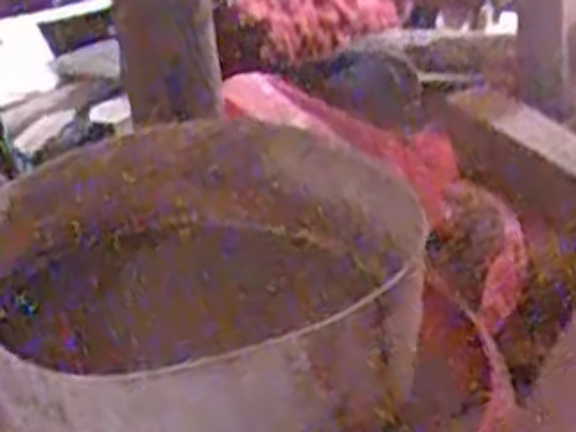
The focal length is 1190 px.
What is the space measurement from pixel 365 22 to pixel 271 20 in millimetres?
172

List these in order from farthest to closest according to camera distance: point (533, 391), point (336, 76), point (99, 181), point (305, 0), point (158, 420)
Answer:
point (305, 0), point (336, 76), point (99, 181), point (533, 391), point (158, 420)

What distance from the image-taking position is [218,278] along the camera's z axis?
0.54 metres

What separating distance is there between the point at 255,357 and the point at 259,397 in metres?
0.02

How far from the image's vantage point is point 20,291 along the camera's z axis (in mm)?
491

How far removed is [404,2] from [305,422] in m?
0.94

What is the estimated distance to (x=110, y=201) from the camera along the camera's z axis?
0.51 meters

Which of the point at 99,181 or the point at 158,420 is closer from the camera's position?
the point at 158,420

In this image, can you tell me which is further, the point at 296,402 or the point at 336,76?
the point at 336,76

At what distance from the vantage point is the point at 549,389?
17.68 inches

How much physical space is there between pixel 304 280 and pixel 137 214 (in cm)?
9.1

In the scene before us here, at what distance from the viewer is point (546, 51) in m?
1.22

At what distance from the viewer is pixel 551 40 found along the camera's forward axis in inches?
48.67

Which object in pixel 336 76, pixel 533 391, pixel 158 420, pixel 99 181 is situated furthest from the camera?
pixel 336 76

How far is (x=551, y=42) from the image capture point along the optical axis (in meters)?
1.24

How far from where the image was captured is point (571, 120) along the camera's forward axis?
1150 mm

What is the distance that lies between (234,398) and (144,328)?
138 millimetres

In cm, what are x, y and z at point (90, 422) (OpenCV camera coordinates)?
(-6.6, 6.9, 39.3)

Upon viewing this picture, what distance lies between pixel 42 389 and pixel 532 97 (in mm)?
866

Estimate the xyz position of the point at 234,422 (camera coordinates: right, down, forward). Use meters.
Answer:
(-0.018, 0.071, 0.406)

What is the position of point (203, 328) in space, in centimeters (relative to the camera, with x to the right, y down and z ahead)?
(-3.9, 5.2, 54.3)

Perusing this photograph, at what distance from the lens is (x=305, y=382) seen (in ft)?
1.34

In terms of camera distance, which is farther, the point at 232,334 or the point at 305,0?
the point at 305,0
